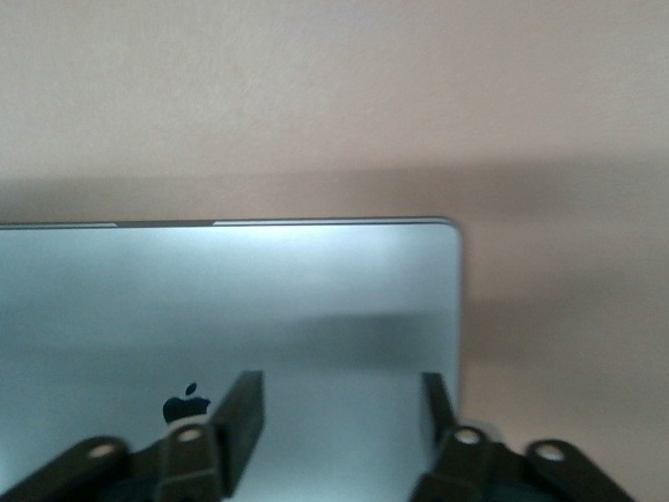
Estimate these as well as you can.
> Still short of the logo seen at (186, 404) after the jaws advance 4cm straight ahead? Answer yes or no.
Yes.
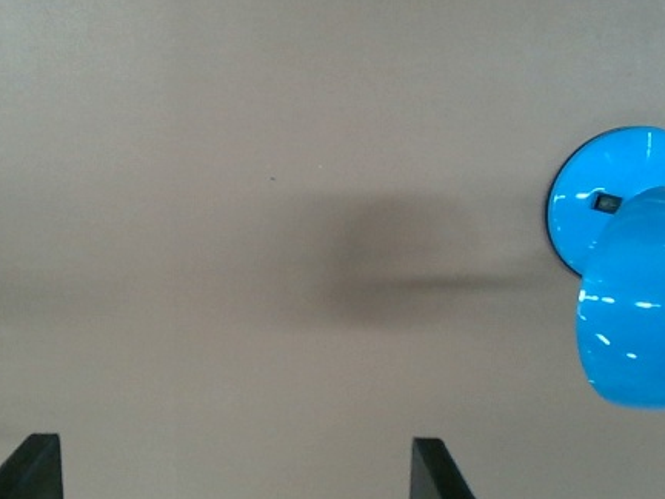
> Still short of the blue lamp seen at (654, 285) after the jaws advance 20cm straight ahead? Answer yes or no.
No.
